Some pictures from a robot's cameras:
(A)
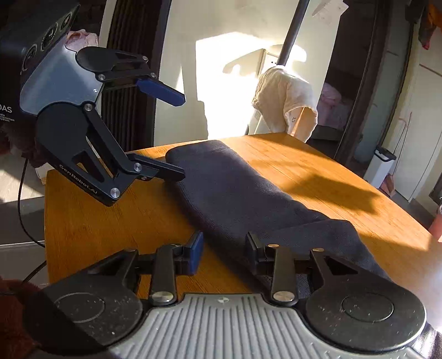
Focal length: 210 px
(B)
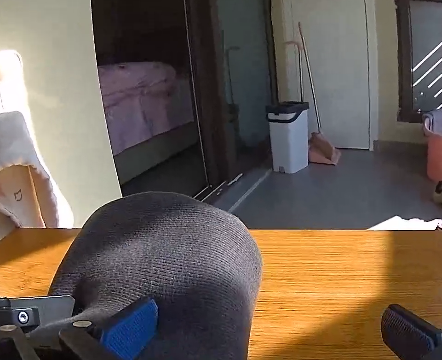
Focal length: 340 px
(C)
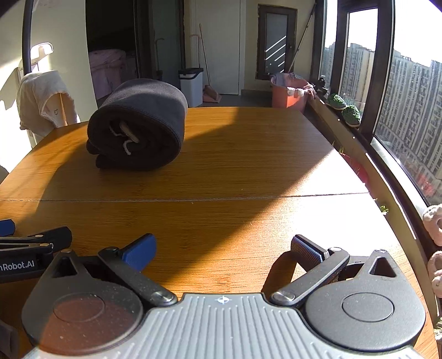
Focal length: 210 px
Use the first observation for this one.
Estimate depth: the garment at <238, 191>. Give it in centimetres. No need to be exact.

about 24 centimeters

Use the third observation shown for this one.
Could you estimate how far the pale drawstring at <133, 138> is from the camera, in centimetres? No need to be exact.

about 21 centimeters

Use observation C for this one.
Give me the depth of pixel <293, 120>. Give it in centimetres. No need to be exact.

about 37 centimeters

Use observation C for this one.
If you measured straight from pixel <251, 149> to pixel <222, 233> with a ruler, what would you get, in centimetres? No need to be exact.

about 14 centimeters

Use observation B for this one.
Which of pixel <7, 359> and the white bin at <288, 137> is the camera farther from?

the white bin at <288, 137>

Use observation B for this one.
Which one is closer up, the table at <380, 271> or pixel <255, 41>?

the table at <380, 271>

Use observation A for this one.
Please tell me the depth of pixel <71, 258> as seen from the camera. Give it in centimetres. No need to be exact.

about 14 centimeters

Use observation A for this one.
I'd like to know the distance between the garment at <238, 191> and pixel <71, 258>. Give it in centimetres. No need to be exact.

about 20 centimeters

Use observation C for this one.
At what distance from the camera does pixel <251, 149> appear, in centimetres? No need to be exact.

about 28 centimeters

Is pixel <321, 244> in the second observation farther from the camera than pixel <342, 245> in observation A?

yes

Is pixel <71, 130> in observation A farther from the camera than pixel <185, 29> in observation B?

no

